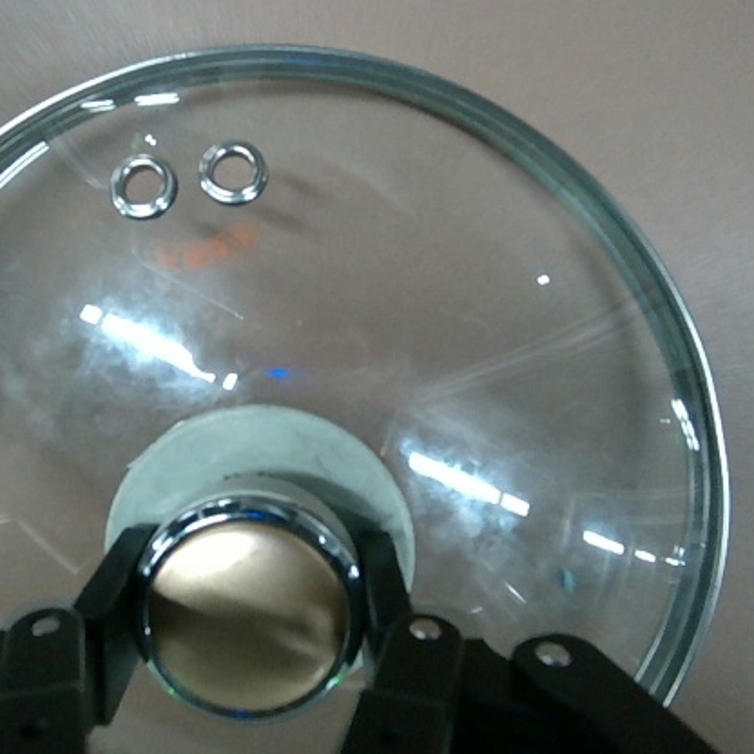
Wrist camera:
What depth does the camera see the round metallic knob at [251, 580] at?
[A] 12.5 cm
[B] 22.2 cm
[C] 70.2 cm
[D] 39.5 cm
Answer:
A
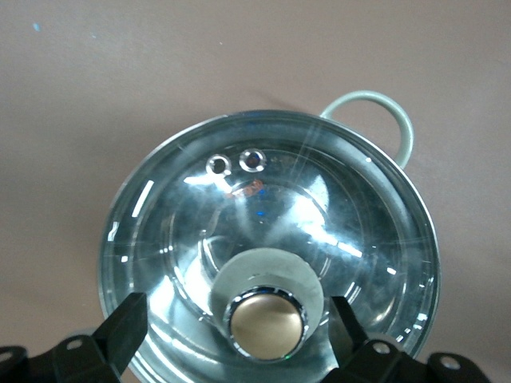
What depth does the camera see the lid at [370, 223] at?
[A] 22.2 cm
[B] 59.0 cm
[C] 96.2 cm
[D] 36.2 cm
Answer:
A
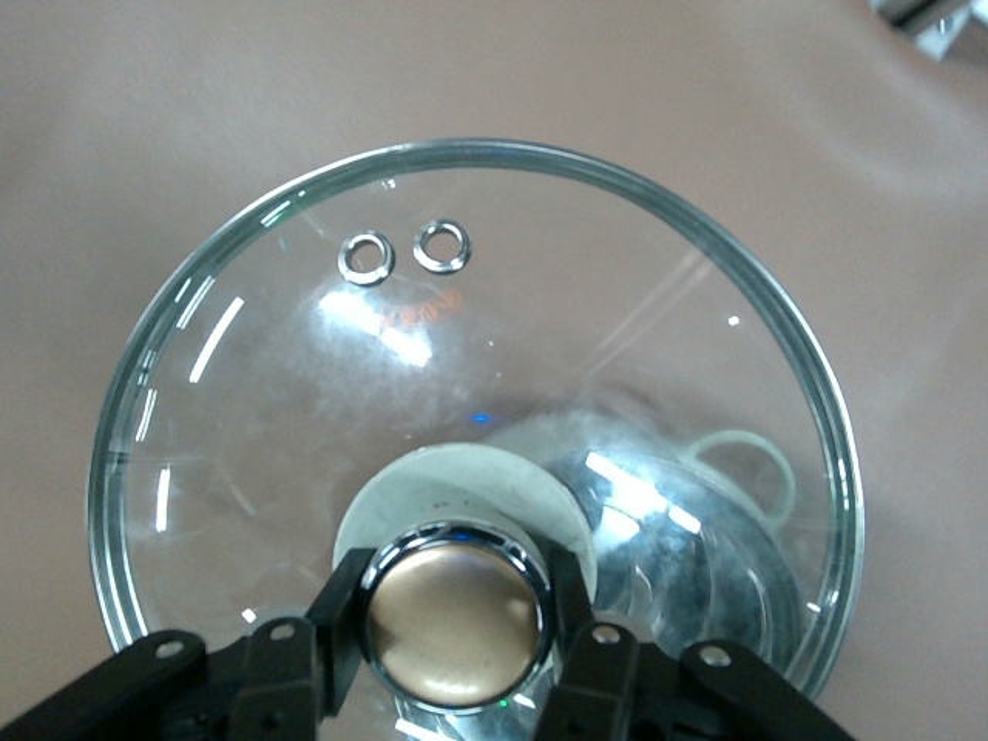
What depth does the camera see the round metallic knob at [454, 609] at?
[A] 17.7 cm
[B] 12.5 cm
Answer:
B
